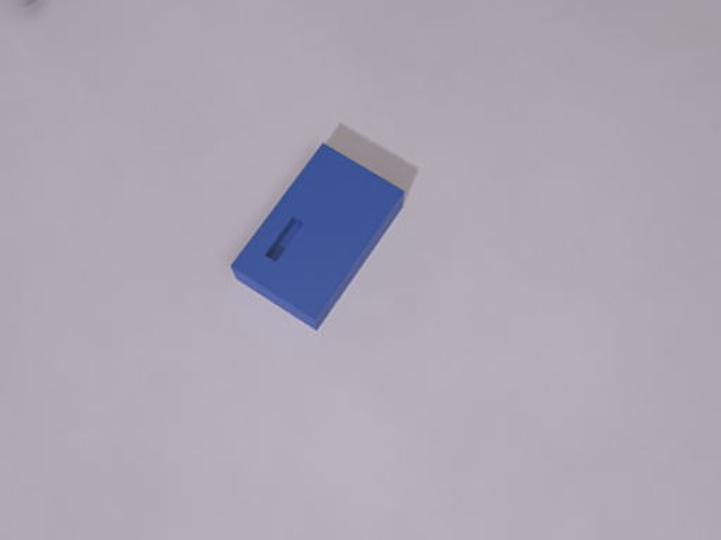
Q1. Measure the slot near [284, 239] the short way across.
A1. 0.2 inches

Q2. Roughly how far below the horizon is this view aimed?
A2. 71 degrees

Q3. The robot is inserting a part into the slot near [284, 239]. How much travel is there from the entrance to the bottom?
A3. 0.3 inches

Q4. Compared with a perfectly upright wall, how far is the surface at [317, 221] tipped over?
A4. 90 degrees

